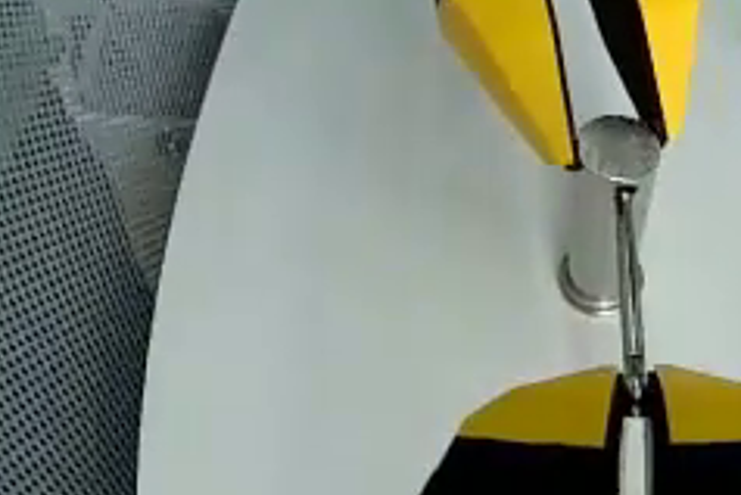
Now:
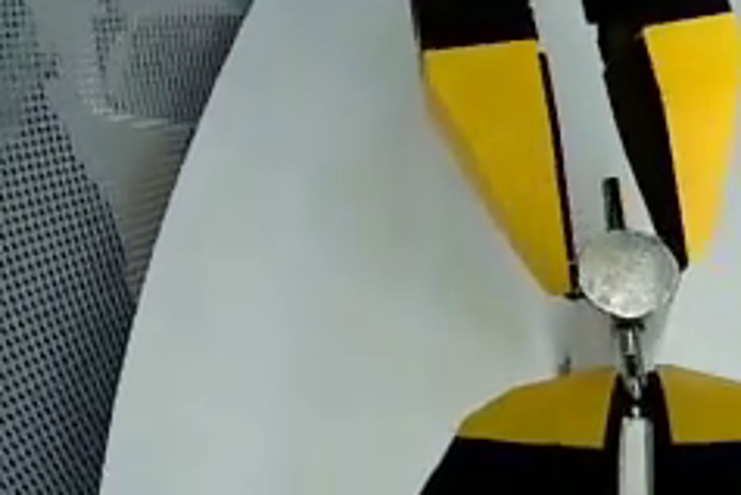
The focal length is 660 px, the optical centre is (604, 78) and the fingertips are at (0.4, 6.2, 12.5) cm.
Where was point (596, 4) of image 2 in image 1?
out of view
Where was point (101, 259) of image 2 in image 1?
[112, 240]
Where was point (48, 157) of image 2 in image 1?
[61, 138]
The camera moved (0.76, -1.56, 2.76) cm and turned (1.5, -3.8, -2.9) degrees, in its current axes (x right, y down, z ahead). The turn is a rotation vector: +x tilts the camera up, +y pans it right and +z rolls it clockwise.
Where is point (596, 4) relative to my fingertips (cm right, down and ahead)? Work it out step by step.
In image 1: out of view, so can't triangulate
Depth ≈ 13.6 cm
Right of the camera = (x - centre x) * depth / focal length = (596 - 604) * 13.6 / 660 = -0.2 cm
Down from the camera = (y - centre y) * depth / focal length = (4 - 78) * 13.6 / 660 = -1.5 cm
Offset = (right, down, depth) - fingertips = (-0.2, -1.5, 13.6) - (0.4, 6.2, 12.5) = (-0.6, -7.7, 1.1) cm
Would the fingertips close on that exact spot? no
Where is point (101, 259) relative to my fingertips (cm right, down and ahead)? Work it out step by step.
In image 1: (112, 240)
Lens distortion: too large to triangulate
Depth ≈ 18.3 cm
Right of the camera ≈ -18.5 cm
Down from the camera ≈ 6.7 cm
Offset = (right, down, depth) - fingertips = (-18.5, 6.7, 18.3) - (0.4, 6.2, 12.5) = (-18.9, 0.5, 5.8) cm
Would the fingertips close on that exact spot? no
